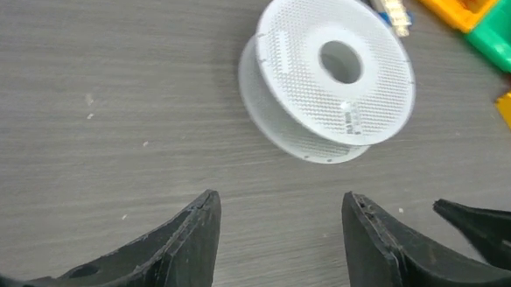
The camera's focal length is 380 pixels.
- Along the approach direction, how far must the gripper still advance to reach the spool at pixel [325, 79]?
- 23.5 centimetres
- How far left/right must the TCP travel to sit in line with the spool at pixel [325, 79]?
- right by 3.8 centimetres
